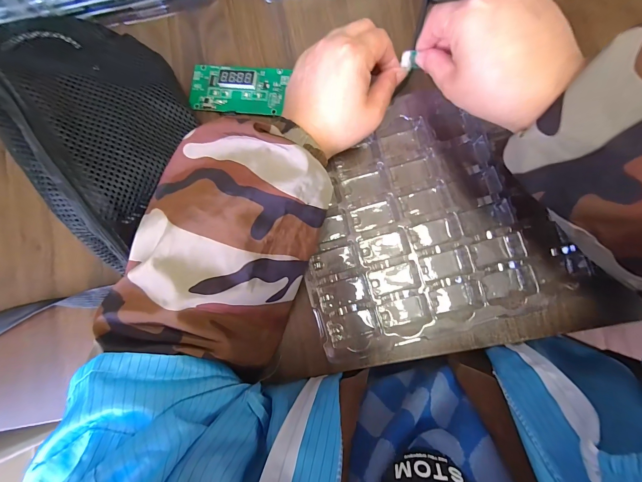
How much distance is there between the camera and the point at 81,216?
0.22 metres

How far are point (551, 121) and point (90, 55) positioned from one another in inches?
14.15

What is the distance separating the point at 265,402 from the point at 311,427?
53mm

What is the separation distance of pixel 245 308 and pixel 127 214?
119 mm

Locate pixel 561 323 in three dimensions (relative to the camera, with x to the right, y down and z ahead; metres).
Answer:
(0.212, 0.072, 0.264)

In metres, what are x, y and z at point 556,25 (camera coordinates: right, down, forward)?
(0.138, -0.126, 0.176)

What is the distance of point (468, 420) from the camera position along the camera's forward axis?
0.689 ft

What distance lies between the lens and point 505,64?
0.18 meters

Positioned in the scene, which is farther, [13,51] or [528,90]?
[13,51]

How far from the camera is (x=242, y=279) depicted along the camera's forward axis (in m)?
0.21

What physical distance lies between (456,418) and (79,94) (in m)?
0.37

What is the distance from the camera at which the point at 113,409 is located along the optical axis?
0.547 feet

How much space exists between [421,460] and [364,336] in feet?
0.36

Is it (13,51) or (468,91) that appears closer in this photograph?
(468,91)

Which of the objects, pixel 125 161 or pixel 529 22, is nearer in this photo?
pixel 529 22

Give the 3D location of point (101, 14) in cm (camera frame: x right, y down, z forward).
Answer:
(-21.6, -22.3, 29.5)

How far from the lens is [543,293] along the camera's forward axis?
0.27 m

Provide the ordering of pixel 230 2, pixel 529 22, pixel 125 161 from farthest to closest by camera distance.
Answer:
1. pixel 230 2
2. pixel 125 161
3. pixel 529 22

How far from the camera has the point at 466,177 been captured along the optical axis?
0.28 meters

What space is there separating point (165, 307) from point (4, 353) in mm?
224

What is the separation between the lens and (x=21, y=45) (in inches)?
9.55

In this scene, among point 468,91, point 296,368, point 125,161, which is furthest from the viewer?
point 296,368

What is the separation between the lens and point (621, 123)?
154 mm
